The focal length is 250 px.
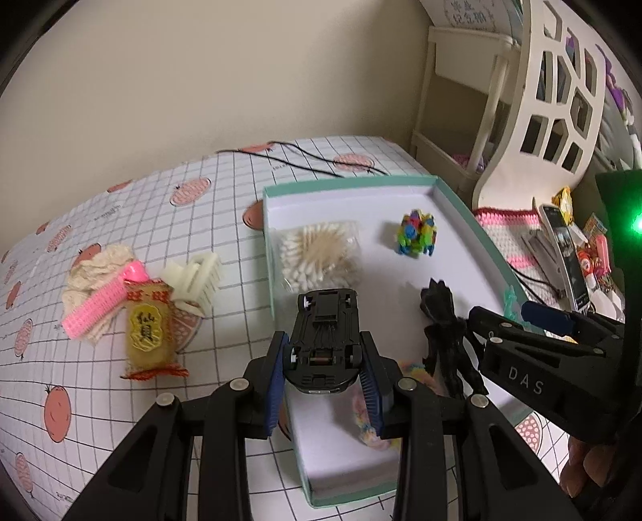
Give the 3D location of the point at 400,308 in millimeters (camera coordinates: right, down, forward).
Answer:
(69, 28, 203)

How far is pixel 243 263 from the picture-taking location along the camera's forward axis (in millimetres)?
234

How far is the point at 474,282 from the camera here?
22.2 centimetres

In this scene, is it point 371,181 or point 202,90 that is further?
point 202,90

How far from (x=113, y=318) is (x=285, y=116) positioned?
17.44 inches

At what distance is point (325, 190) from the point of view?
0.913 feet

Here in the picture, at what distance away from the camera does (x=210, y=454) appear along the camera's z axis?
0.152 feet

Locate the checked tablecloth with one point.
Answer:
(120, 400)

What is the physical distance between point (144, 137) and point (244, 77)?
22.6cm

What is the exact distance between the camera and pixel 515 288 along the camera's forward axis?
0.624 feet

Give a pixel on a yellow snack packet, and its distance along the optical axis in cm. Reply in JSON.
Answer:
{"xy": [148, 332], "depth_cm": 15.1}

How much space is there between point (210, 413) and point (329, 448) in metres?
0.113

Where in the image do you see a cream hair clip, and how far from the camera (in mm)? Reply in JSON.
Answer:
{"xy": [199, 276], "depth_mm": 186}

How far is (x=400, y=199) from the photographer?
297 millimetres

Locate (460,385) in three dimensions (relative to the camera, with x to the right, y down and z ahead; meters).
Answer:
(0.103, 0.081, 0.147)

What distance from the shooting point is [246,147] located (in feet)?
1.319

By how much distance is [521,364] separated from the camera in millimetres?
74

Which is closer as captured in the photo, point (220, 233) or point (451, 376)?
point (451, 376)

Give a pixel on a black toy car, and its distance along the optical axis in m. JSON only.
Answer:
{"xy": [325, 341], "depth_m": 0.116}

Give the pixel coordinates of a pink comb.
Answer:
(102, 304)

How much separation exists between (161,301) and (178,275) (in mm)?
29

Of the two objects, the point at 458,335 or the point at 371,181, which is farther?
the point at 371,181
